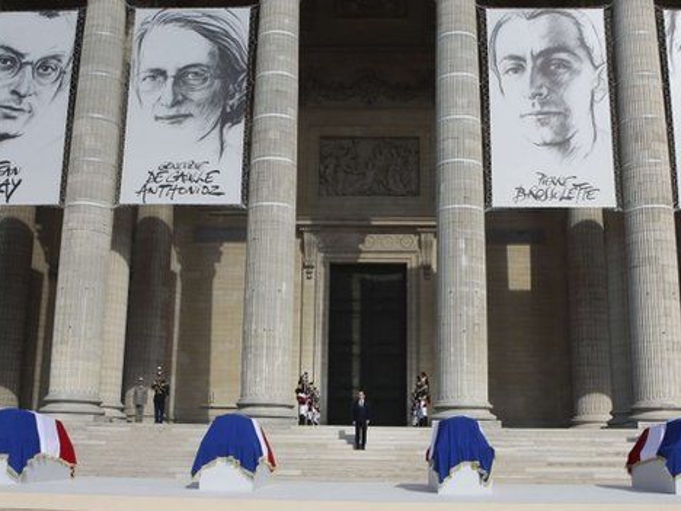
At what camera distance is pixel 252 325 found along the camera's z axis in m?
20.0

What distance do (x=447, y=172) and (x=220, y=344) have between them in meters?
11.0

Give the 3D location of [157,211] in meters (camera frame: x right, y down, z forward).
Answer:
(-5.79, -1.39, 27.07)

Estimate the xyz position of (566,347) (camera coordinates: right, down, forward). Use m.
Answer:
(7.35, 2.98, 27.09)

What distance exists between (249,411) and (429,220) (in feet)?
36.5

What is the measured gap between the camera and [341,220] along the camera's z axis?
28465mm

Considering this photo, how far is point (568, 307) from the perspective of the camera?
2701 centimetres

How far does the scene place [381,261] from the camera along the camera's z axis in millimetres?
28310

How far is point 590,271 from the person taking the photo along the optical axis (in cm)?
2568

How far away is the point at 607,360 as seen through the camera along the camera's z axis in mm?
25193

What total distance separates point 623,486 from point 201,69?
1445 centimetres

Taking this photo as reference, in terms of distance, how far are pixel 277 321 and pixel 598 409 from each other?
1066 cm

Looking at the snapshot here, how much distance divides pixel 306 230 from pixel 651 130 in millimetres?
11953

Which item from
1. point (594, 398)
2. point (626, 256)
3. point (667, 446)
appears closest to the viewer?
point (667, 446)

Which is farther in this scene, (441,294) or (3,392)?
(3,392)

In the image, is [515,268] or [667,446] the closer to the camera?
[667,446]

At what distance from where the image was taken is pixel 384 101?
96.5ft

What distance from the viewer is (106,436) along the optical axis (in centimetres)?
1900

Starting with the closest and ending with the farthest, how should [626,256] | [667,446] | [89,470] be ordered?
[667,446] → [89,470] → [626,256]

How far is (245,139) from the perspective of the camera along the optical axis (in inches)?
848

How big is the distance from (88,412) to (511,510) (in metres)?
12.7

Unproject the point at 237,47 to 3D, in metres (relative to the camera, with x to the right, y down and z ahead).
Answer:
(-2.68, -5.44, 22.19)

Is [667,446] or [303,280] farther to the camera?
[303,280]
